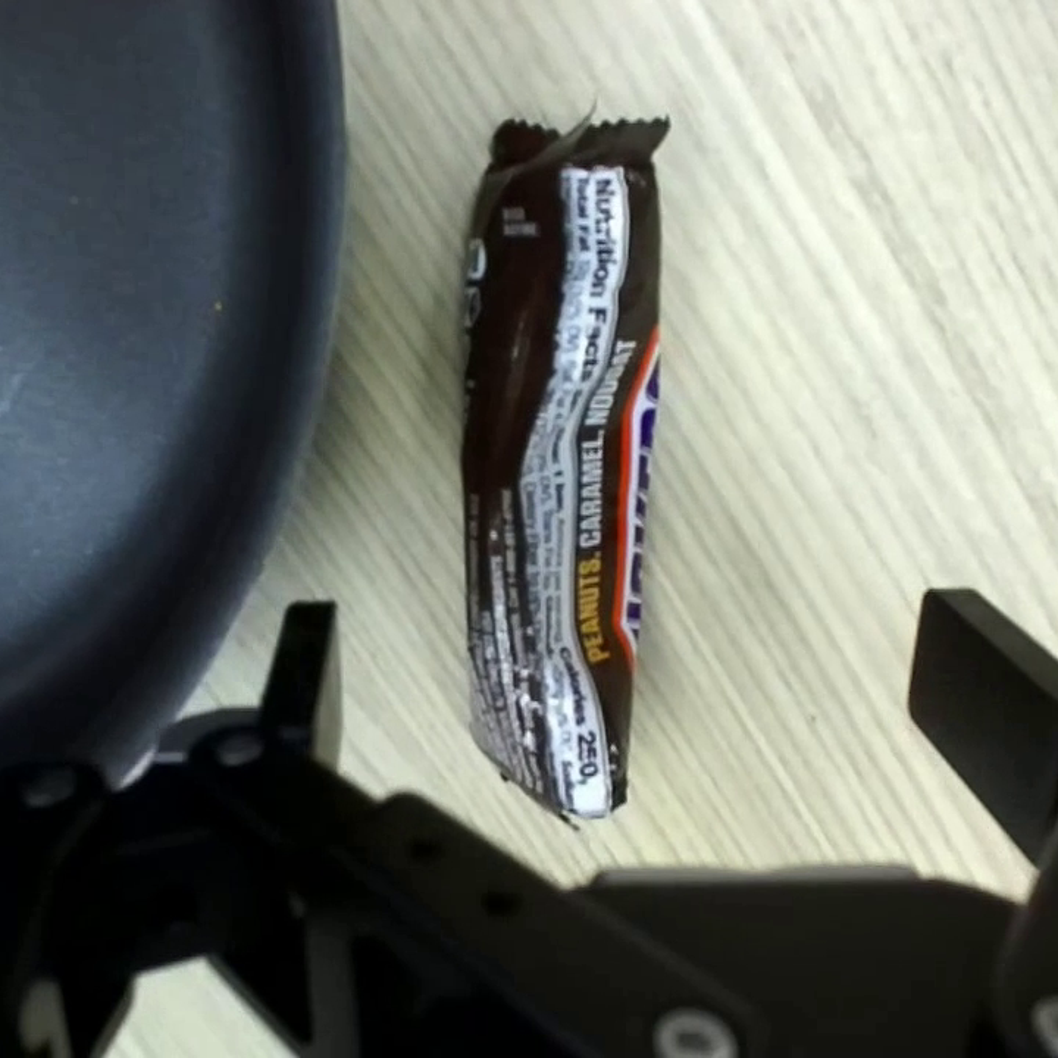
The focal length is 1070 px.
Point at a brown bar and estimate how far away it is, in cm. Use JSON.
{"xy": [560, 469], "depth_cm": 18.6}
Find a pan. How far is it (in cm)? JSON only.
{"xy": [65, 325], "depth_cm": 20.6}
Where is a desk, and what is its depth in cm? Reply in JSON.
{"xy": [872, 366], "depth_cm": 19.9}
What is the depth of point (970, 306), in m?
0.20
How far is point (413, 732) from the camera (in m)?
0.23
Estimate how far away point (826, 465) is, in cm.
20.4
